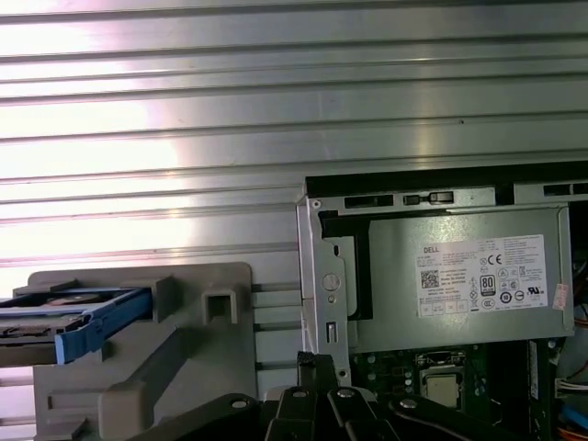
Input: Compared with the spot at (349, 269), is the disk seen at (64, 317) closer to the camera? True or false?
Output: False.
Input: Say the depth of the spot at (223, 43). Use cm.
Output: 36.0 centimetres.
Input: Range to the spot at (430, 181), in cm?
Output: 19.7 centimetres.
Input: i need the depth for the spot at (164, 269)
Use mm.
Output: 360 millimetres.
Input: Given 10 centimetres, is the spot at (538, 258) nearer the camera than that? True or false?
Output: False.
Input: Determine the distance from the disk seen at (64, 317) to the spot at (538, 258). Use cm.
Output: 29.6 centimetres.
